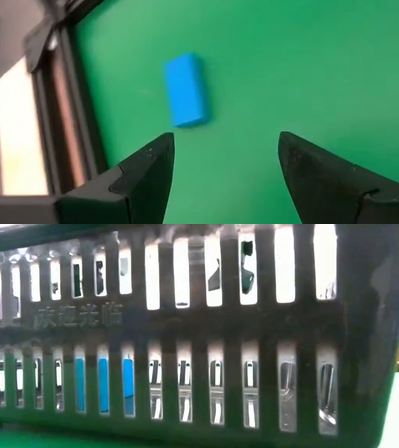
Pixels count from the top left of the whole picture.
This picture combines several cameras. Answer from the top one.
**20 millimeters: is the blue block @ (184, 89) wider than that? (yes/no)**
yes

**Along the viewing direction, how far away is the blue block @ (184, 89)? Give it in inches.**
That's 8.5 inches.

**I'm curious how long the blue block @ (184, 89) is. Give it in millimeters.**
Estimated 63 millimeters.

